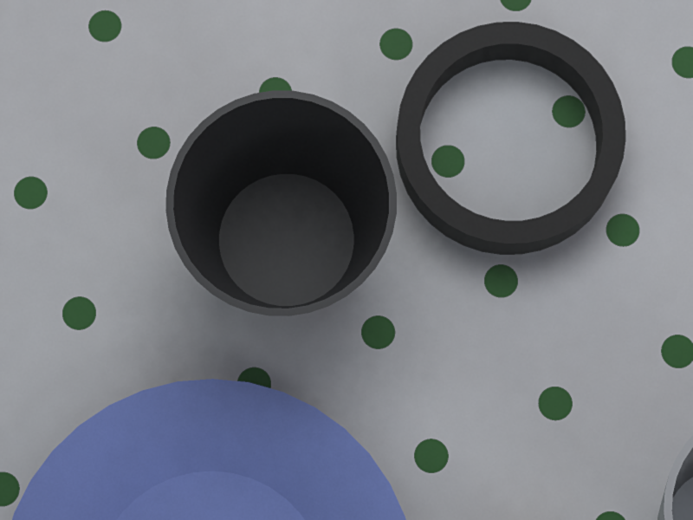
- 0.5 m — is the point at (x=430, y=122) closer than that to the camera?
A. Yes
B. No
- B
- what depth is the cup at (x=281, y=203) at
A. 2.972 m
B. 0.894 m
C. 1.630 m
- B
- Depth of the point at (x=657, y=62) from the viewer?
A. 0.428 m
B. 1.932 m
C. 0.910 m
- C
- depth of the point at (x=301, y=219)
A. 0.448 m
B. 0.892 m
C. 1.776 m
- B
